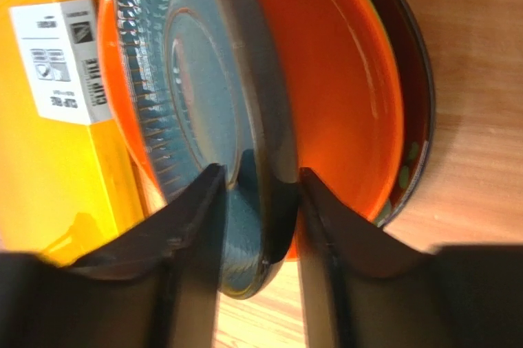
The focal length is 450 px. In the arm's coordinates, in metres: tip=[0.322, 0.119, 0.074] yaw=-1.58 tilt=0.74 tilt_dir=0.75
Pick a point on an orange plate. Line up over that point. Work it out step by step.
Orange plate: pixel (327, 29)
Where the gripper would land: (330, 118)
Error right in the image ≈ 0.012 m
Error up in the image ≈ 0.045 m
Image right, in the arm's axes = (cos(yaw), sin(yaw)) = (cos(-1.58), sin(-1.58)) = (-0.009, -1.000)
Image up, in the arm's axes = (-sin(yaw), cos(yaw)) = (1.000, -0.009)
Move = error right × image right + error up × image up = 0.012 × (-0.009, -1.000) + 0.045 × (1.000, -0.009) = (0.045, -0.012) m
New position = tip + move = (0.322, 0.119) + (0.045, -0.012) = (0.367, 0.107) m
Length of the move = √(0.045² + (-0.012)²) = 0.047 m
Lined up to begin with (within 0.02 m)? 0.047 ≥ 0.02, so no
